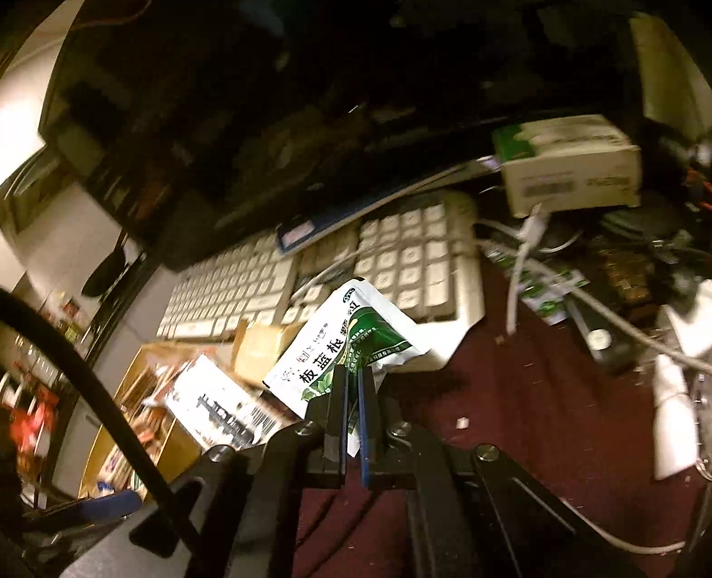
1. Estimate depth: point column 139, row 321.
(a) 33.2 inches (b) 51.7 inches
(a) 33.2 inches
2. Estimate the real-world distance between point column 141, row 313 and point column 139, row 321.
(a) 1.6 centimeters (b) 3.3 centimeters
(b) 3.3 centimeters
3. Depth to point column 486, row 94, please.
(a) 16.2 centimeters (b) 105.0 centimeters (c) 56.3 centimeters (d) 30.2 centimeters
(a) 16.2 centimeters
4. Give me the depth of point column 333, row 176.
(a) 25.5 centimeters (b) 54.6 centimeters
(a) 25.5 centimeters
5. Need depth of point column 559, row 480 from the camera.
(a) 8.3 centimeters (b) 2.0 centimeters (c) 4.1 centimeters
(a) 8.3 centimeters
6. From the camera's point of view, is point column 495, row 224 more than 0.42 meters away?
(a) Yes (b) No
(b) No
